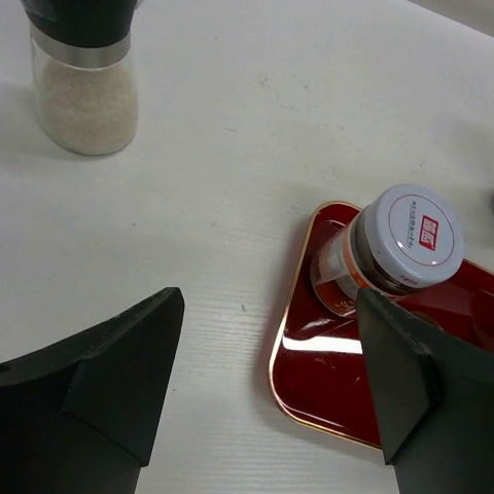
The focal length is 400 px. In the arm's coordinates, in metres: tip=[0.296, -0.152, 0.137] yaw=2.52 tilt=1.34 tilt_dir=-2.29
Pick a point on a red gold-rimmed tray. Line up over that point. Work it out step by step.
Red gold-rimmed tray: at (316, 373)
Going straight down, the gripper lands at: (199, 357)
Error right in the picture: about 0.080 m
Error up in the picture: about -0.005 m
Picture right, in the arm's axes = (cos(yaw), sin(yaw)) = (cos(2.52), sin(2.52)) = (-0.813, 0.582)
Picture up, in the arm's axes = (-sin(yaw), cos(yaw)) = (-0.582, -0.813)
Move = error right * picture right + error up * picture up = 0.080 * (-0.813, 0.582) + (-0.005) * (-0.582, -0.813) = (-0.062, 0.051) m
New position = tip + move = (0.296, -0.152) + (-0.062, 0.051) = (0.234, -0.101) m
Length of the move = sqrt((-0.062)^2 + 0.051^2) = 0.080 m
Already lined up (within 0.02 m)? 0.080 >= 0.02, so no
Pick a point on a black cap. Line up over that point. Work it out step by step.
Black cap: at (78, 23)
Going straight down, the gripper lands at: (199, 357)
Error right in the picture: about -0.090 m
Error up in the picture: about 0.130 m
Picture right, in the arm's axes = (cos(yaw), sin(yaw)) = (cos(2.52), sin(2.52)) = (-0.813, 0.582)
Picture up, in the arm's axes = (-sin(yaw), cos(yaw)) = (-0.582, -0.813)
Move = error right * picture right + error up * picture up = -0.090 * (-0.813, 0.582) + 0.130 * (-0.582, -0.813) = (-0.002, -0.158) m
New position = tip + move = (0.296, -0.152) + (-0.002, -0.158) = (0.294, -0.310) m
Length of the move = sqrt((-0.002)^2 + (-0.158)^2) = 0.158 m
Already lined up (within 0.02 m)? 0.158 >= 0.02, so no
